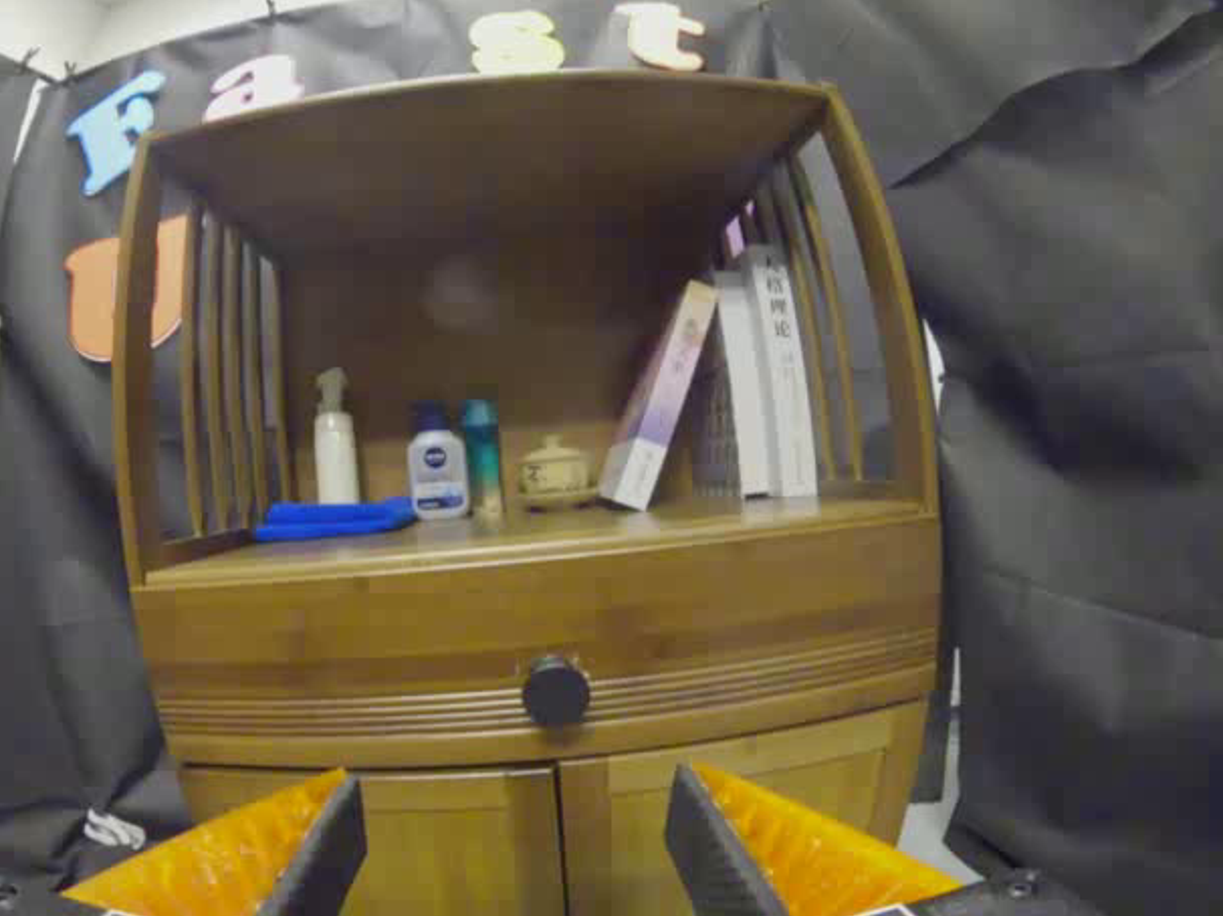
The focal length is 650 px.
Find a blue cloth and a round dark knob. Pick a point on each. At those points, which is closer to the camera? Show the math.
Blue cloth: at (297, 519), depth ≈ 60.0 cm
Round dark knob: at (556, 687), depth ≈ 34.7 cm
Depths: 34.7 < 60.0
Answer: round dark knob
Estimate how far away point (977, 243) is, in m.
0.719
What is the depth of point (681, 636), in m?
0.383
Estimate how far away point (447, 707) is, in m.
0.384
